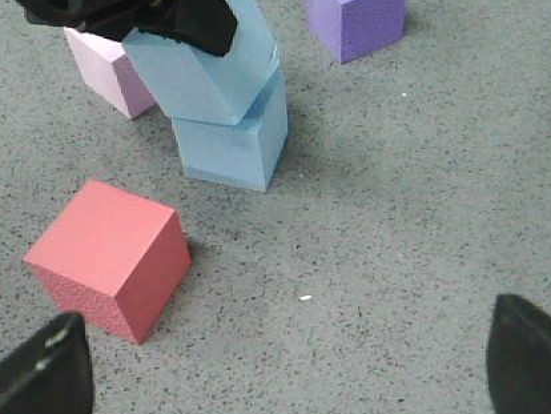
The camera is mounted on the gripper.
Question: The spot at (278, 234) and the spot at (76, 378): which one is nearer to the camera?
Answer: the spot at (76, 378)

Question: Is the spot at (284, 188) nearer to the point the photo was taken from than the spot at (189, 346)?
Answer: no

Question: Estimate the distance between the camera and the spot at (414, 254).
Answer: approx. 41.7 centimetres

